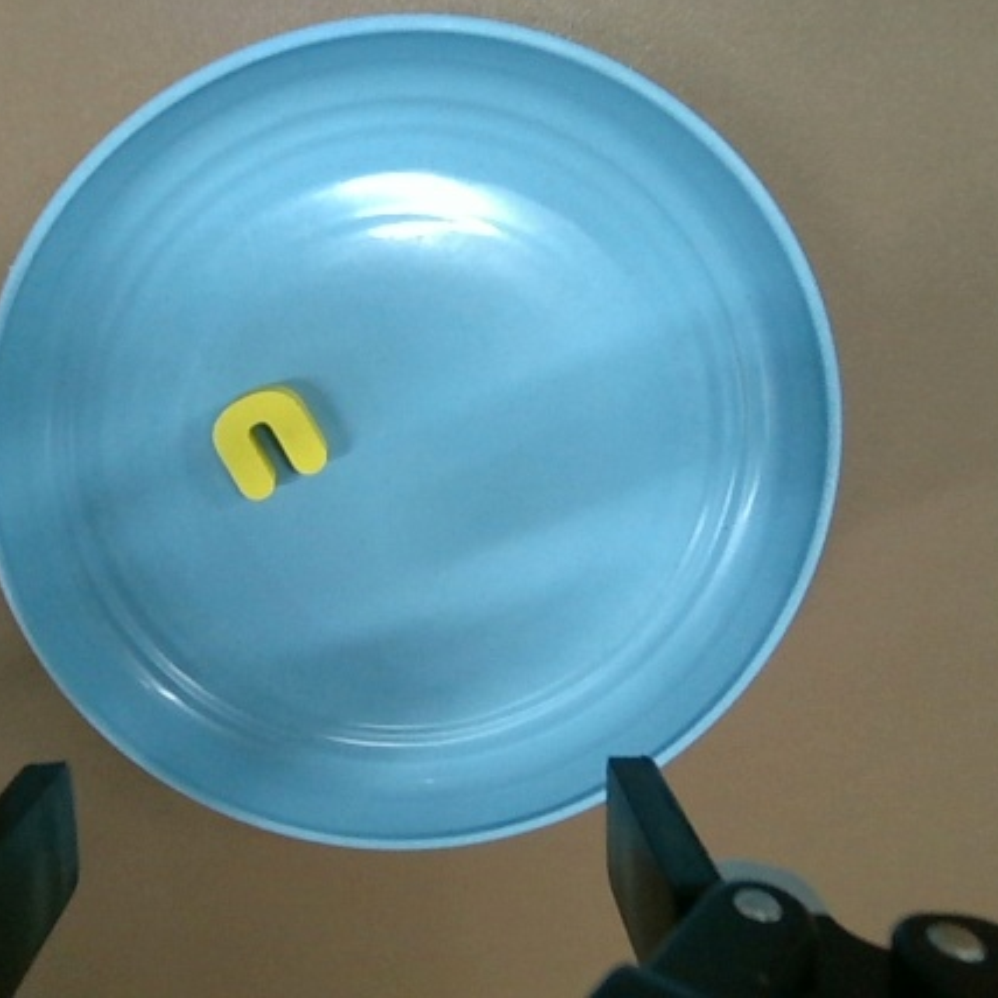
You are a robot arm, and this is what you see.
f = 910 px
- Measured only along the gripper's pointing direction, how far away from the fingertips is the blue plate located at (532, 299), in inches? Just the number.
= 2.5
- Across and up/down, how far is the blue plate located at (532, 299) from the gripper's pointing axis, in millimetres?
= 43 to the right, 87 up
